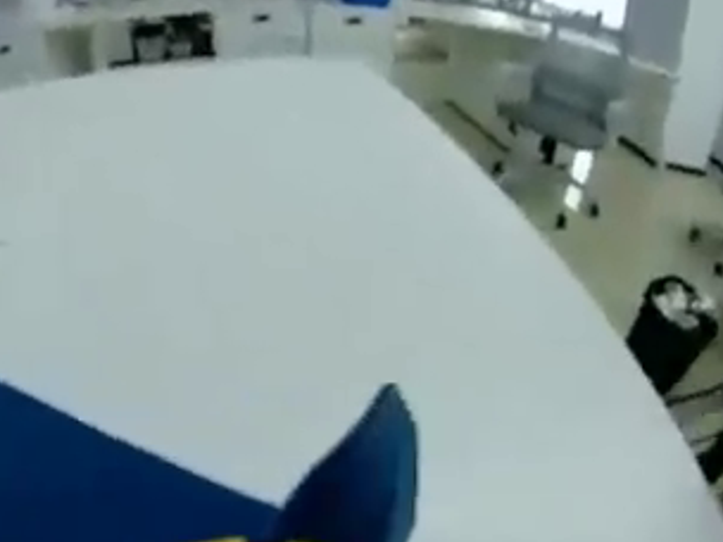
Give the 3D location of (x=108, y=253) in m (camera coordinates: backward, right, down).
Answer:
(-0.332, -0.183, -0.015)

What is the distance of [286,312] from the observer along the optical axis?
30.1cm

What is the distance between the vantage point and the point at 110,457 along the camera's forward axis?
0.656 feet

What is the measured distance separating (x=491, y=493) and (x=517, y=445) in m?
0.03

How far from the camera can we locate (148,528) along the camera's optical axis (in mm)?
174

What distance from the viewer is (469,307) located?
322 millimetres

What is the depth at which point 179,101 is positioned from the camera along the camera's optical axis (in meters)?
0.64

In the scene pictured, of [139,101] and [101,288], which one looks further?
[139,101]

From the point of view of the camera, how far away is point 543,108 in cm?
224.8

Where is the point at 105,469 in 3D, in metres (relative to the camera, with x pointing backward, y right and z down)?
(-0.194, -0.114, 0.091)

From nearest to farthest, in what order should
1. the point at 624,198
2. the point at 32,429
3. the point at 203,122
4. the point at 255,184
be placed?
1. the point at 32,429
2. the point at 255,184
3. the point at 203,122
4. the point at 624,198

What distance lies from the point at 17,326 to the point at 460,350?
0.28m

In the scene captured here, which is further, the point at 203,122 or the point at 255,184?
the point at 203,122

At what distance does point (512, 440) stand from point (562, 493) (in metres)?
0.04

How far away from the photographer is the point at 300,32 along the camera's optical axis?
205.2cm

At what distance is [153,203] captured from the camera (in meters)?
0.40

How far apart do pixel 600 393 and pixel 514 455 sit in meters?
0.08
